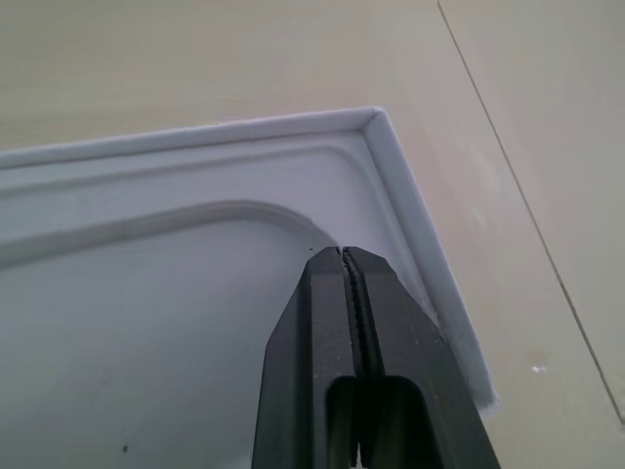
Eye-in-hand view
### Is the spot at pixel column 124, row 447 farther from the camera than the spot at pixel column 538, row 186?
No.

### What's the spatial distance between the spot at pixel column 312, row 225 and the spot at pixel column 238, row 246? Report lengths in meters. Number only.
0.022

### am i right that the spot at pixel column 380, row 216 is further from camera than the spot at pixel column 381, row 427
Yes.

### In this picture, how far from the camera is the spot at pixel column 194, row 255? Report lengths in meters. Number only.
0.098

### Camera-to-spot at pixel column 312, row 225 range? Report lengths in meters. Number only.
0.111

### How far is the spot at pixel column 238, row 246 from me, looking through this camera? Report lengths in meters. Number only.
0.103

